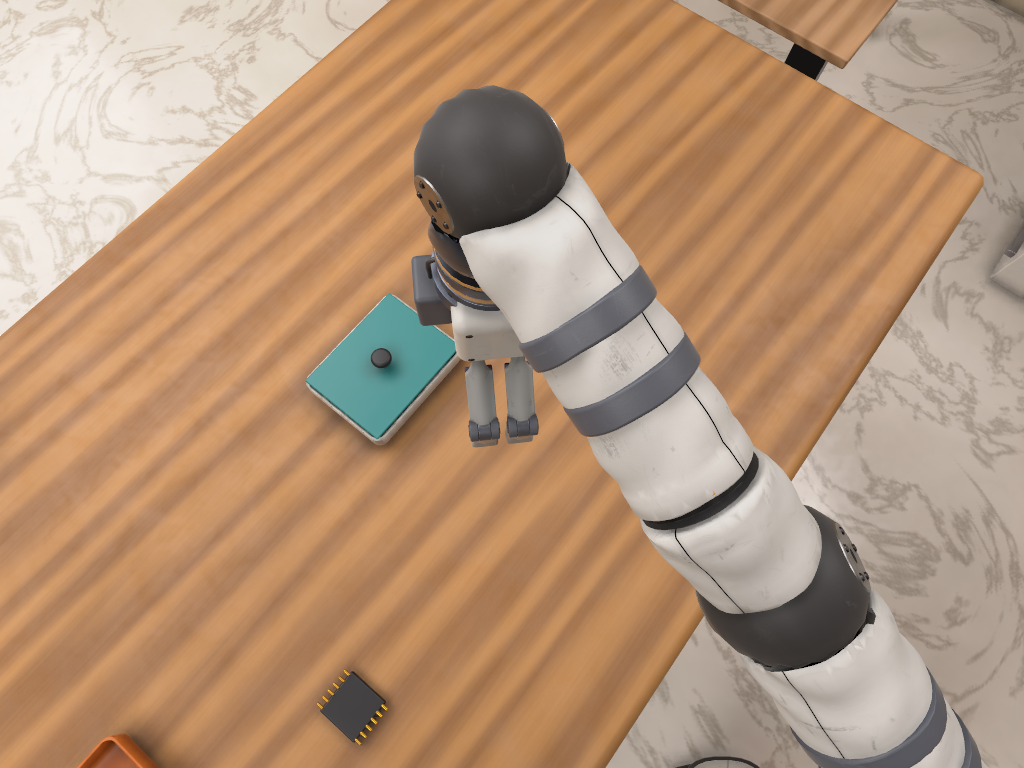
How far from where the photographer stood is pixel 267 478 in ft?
2.281

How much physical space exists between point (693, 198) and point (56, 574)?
81.6 cm

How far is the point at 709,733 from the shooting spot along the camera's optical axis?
1318 millimetres

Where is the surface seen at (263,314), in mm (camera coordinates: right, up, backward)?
(-286, 80, -759)

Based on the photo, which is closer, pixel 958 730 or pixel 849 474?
pixel 958 730

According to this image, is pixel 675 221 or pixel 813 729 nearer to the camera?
pixel 813 729

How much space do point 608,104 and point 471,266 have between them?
0.667m

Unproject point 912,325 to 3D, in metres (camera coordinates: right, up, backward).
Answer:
(0.988, 0.144, -1.631)

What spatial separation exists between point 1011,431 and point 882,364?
1.044 ft

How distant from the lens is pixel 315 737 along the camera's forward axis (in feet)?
2.014

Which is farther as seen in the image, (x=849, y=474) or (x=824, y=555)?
(x=849, y=474)

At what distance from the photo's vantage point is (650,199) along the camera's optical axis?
2.690 feet

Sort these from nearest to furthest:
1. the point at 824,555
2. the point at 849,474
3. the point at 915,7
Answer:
the point at 824,555 < the point at 849,474 < the point at 915,7

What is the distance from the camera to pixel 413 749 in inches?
24.07

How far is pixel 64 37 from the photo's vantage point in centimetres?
190.6

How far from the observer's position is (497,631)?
64.7cm

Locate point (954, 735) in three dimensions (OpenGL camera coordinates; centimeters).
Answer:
(24.5, -19.4, -36.5)

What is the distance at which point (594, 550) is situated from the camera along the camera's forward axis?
26.56 inches

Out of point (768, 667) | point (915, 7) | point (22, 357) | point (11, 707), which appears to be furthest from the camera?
point (915, 7)

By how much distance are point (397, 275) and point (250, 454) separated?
260mm

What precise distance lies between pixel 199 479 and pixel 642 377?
1.870 ft

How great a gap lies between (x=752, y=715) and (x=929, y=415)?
80.4 cm

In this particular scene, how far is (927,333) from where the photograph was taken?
5.327 feet
